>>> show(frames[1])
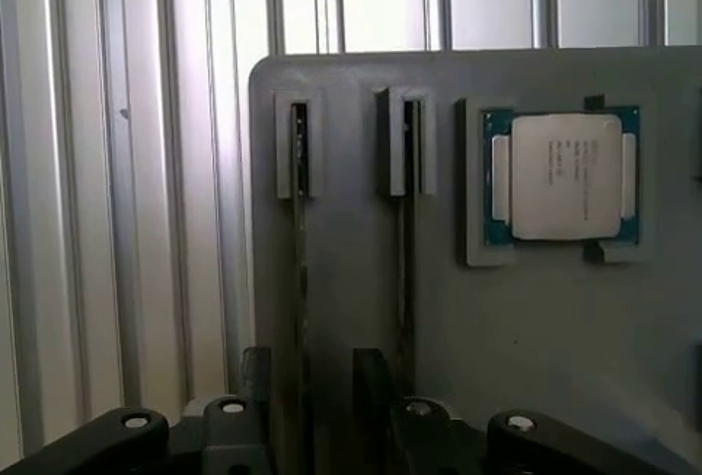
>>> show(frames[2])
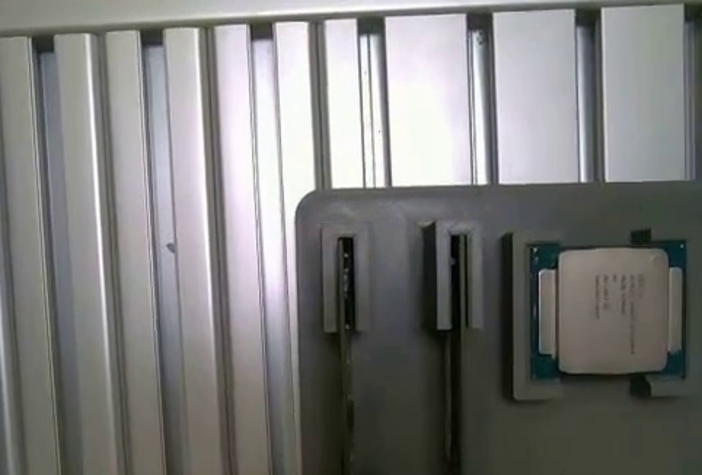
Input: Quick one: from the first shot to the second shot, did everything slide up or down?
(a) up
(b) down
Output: b
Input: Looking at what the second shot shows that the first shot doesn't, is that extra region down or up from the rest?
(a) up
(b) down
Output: a
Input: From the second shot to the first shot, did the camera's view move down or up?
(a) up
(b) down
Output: b
